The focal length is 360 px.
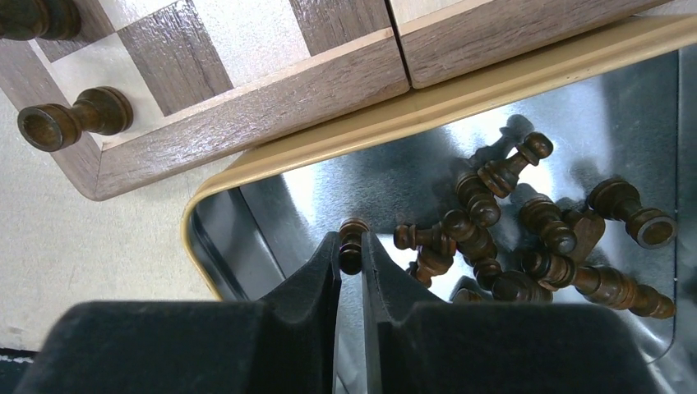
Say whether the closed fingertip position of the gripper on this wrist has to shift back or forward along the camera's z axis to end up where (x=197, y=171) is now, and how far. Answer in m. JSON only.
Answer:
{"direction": "forward", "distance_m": 0.019}

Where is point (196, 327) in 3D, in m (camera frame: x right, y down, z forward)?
(-0.015, 0.011, 0.033)

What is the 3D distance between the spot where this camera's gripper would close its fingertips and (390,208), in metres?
0.027

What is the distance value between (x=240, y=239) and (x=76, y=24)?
0.310ft

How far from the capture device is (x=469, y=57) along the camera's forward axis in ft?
0.376

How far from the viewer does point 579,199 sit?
0.156m

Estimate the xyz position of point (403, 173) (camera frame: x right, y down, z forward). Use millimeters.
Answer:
(21, -13, 158)

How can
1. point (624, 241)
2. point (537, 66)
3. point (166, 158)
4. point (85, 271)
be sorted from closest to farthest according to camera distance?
point (537, 66) < point (166, 158) < point (624, 241) < point (85, 271)

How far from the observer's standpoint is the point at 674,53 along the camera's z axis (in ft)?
0.422

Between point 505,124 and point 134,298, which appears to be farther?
point 134,298

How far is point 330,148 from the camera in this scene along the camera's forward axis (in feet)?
0.329

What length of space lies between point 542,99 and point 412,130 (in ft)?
0.248

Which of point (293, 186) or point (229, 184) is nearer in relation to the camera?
point (229, 184)

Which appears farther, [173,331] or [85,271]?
[85,271]

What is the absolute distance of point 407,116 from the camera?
10.4cm

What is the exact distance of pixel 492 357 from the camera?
0.031m

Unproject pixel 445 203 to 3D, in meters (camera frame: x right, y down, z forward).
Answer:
(0.041, 0.000, 0.163)

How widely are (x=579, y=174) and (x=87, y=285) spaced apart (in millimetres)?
265

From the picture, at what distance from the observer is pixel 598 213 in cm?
15.1

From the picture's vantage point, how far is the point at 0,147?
0.171m

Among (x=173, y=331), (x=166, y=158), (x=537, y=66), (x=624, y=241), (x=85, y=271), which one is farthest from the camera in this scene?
(x=85, y=271)

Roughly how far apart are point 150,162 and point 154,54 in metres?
0.042

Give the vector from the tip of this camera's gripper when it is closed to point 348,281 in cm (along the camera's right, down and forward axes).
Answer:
(-0.2, 2.6, 3.7)

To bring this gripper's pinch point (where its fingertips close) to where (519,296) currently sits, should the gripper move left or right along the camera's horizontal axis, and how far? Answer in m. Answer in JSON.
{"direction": "right", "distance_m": 0.063}

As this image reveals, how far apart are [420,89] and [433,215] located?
62 millimetres

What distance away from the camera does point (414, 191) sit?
0.530ft

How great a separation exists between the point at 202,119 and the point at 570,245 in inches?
5.82
